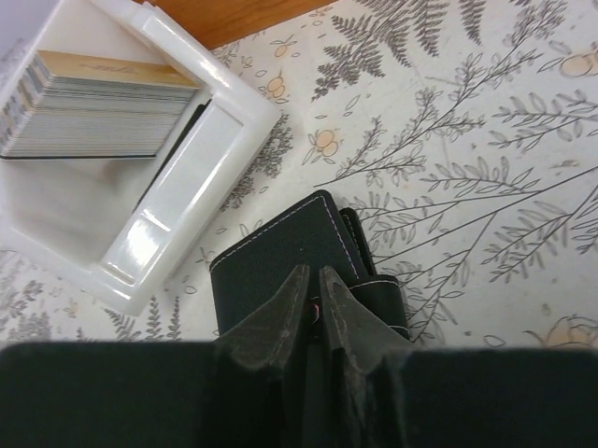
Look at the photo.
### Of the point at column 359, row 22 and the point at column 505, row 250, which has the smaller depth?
The point at column 505, row 250

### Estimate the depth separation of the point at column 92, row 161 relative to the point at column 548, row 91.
About 6.4 in

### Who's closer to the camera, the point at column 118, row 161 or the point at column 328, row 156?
The point at column 328, row 156

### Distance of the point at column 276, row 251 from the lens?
About 6.7 in

